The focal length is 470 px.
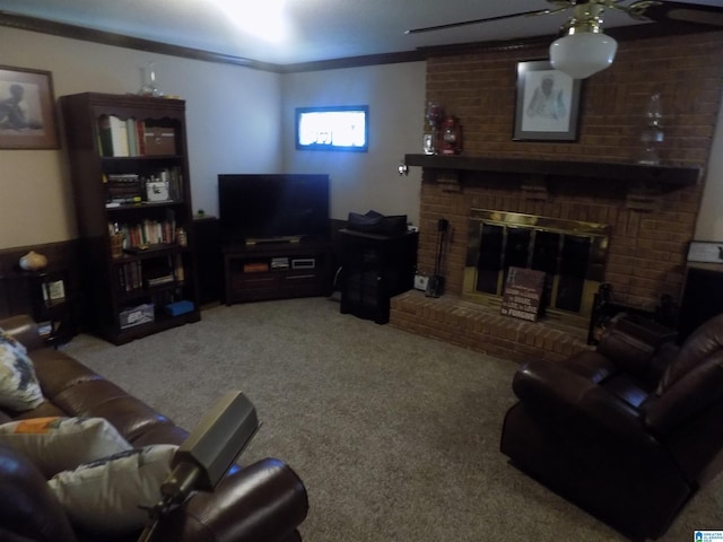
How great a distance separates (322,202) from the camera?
488 cm

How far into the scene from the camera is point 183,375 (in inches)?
125

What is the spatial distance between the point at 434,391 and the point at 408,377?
0.24 metres

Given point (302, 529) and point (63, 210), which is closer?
point (302, 529)

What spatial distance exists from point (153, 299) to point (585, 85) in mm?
3854

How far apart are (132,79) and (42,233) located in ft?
4.73

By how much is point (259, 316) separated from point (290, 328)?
426mm

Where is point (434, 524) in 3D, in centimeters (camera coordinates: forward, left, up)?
(196, -31, -106)

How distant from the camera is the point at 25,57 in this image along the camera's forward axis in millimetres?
3256

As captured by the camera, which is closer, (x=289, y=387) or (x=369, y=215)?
(x=289, y=387)

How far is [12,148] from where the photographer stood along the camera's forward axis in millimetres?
3275

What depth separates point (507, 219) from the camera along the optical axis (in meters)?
3.82

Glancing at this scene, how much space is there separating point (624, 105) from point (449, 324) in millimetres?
2004

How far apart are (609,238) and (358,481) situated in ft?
8.17

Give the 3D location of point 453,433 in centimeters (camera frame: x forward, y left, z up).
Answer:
(259, -51, -90)

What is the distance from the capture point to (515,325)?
11.6 ft

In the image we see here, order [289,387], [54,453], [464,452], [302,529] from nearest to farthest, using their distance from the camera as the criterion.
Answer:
1. [54,453]
2. [302,529]
3. [464,452]
4. [289,387]

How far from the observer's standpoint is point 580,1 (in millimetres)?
1586

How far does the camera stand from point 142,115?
3.55 m

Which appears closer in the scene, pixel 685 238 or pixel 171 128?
pixel 685 238

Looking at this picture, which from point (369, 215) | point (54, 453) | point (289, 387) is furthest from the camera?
point (369, 215)

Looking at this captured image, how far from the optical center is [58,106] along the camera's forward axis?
3457 millimetres

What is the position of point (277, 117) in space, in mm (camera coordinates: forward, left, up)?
(5250, 946, 1721)
